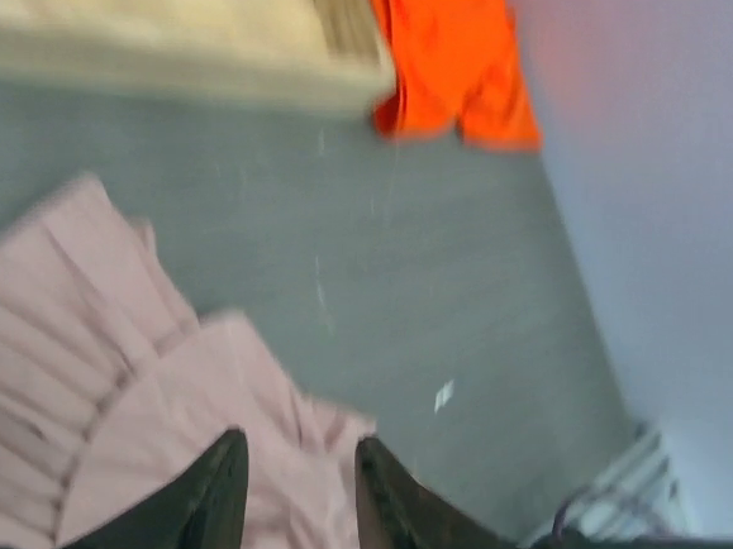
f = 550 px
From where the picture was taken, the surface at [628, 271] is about 0.69 metres away.
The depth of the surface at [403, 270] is 0.48 metres.
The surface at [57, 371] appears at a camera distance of 0.29 metres.
